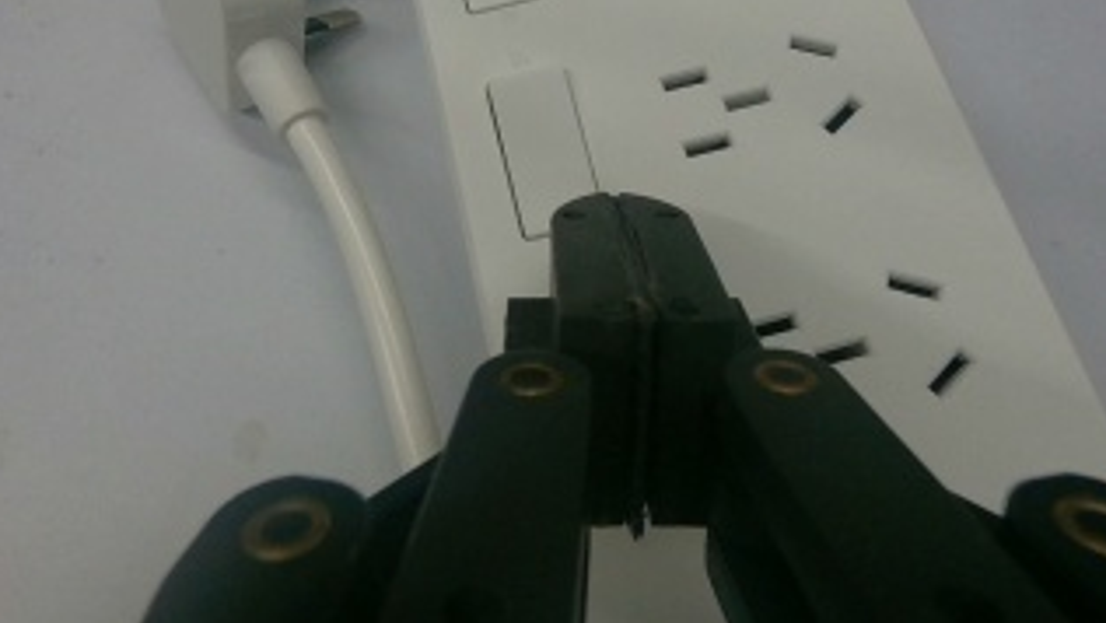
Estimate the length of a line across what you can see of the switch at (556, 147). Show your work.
True span ~ 1.4 cm
Endpoints: (505, 161), (587, 140)
Span in pixels = sqrt((587 - 505)**2 + (161 - 140)**2) = 85 px
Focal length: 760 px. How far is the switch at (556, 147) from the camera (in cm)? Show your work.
Distance = focal length * true span / span in pixels = 760 * 1.4 / 85 = 12.5 cm
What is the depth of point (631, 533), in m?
0.086
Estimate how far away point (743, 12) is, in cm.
13.6
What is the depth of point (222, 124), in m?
0.162
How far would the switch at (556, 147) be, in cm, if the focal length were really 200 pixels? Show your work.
Distance = focal length * true span / span in pixels = 200 * 1.4 / 85 = 3.3 cm
